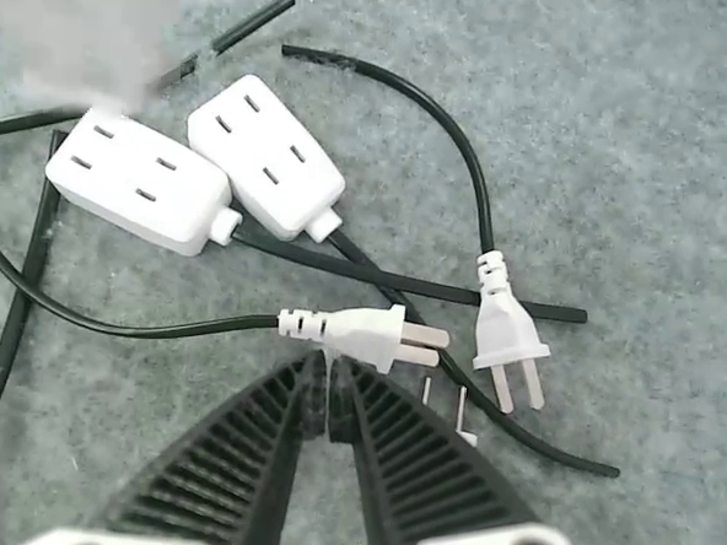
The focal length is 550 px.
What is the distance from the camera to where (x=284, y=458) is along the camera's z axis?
4.00 inches

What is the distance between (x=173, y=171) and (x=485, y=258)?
0.107 meters

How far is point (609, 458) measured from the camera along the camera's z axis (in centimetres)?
19.0

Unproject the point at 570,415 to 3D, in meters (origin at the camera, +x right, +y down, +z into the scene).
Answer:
(0.072, 0.050, 0.193)

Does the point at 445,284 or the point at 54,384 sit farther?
the point at 445,284

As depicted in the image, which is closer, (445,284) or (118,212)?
(118,212)

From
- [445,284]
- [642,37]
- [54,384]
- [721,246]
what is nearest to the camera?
[54,384]

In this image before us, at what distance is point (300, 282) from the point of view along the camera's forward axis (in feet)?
0.625

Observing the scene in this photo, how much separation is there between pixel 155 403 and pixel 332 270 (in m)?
0.070

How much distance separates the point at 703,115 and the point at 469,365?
0.513ft

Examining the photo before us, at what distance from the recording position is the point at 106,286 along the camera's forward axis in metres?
0.180

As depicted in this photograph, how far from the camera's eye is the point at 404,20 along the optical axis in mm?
229

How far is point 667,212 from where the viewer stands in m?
0.223

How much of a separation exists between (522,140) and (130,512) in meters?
0.193

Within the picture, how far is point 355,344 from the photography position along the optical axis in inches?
6.87

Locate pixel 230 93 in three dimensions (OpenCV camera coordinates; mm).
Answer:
(-44, -59, 184)

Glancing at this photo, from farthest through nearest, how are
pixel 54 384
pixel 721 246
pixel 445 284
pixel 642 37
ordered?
1. pixel 642 37
2. pixel 721 246
3. pixel 445 284
4. pixel 54 384

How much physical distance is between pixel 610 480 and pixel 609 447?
0.011 metres

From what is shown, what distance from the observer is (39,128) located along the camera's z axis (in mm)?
192

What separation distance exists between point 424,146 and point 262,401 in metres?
0.136

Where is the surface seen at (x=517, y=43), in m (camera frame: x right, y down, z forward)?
(0.065, -0.096, 0.235)

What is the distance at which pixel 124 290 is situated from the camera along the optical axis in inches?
7.12

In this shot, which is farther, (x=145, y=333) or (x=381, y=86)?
(x=381, y=86)
